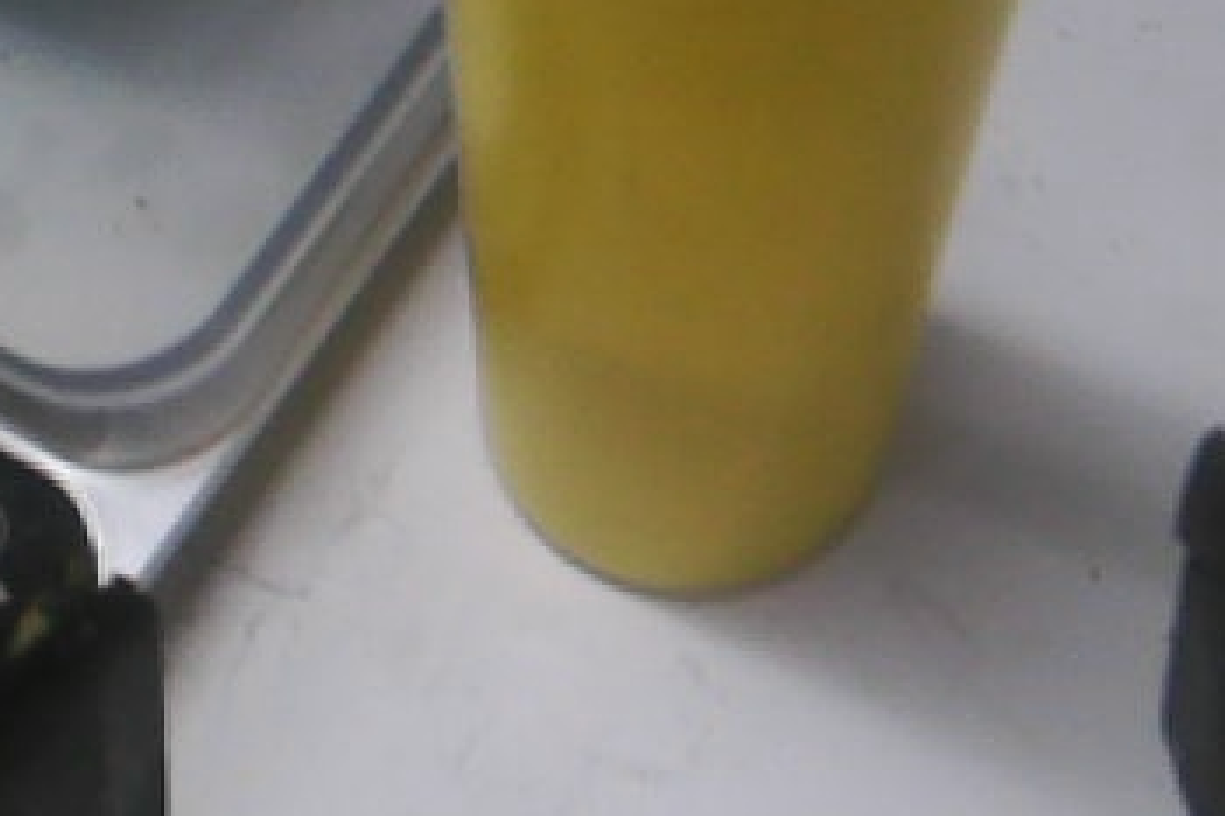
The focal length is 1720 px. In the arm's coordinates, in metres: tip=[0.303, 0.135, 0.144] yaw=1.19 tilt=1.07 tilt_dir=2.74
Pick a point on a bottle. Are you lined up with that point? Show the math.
Bottle: pixel (754, 5)
Going straight down, the gripper lands: below the picture
Error right in the picture ≈ 0.010 m
Error up in the picture ≈ 0.059 m
Picture right, in the arm's axes = (cos(yaw), sin(yaw)) = (cos(1.19), sin(1.19)) = (0.372, 0.928)
Picture up, in the arm's axes = (-sin(yaw), cos(yaw)) = (-0.928, 0.372)
Move = error right × picture right + error up × picture up = 0.010 × (0.372, 0.928) + 0.059 × (-0.928, 0.372) = (-0.051, 0.031) m
Target = tip + move = (0.303, 0.135) + (-0.051, 0.031) = (0.252, 0.166) m
Length of the move = √((-0.051)² + 0.031²) = 0.060 m
Lined up (within 0.02 m)? 0.060 ≥ 0.02, so no
